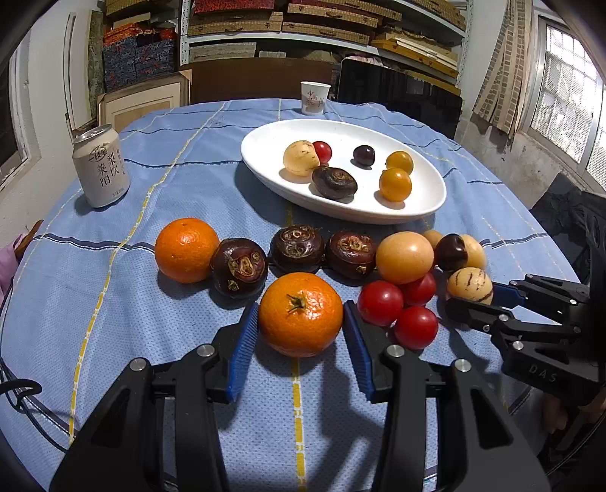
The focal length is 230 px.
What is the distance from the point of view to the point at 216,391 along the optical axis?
62 millimetres

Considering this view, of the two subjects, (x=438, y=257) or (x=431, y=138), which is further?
(x=431, y=138)

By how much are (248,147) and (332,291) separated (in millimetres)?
203

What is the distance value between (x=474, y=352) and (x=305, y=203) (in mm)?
186

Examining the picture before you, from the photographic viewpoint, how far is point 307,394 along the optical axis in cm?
11.2

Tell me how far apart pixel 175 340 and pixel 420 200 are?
0.914 feet

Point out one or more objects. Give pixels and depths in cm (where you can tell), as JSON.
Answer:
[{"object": "paper cup", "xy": [315, 97], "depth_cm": 46.4}, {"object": "drink can", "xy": [101, 166]}, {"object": "orange", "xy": [300, 314], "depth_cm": 10.4}]

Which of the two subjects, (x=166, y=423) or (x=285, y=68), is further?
(x=285, y=68)

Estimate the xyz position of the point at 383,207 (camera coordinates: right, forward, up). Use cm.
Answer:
(8.9, 23.4, 4.5)

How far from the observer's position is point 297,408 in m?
0.105

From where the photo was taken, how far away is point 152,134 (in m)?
0.355

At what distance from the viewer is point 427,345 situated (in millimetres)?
123

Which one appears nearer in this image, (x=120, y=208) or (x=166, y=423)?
(x=166, y=423)

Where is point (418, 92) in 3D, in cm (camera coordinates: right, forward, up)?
(78.0, 112.5, 102.9)

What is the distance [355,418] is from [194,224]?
15.5 centimetres

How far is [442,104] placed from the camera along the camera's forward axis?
1.182m

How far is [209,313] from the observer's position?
5.49 inches

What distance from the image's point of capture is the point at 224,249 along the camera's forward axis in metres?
0.139
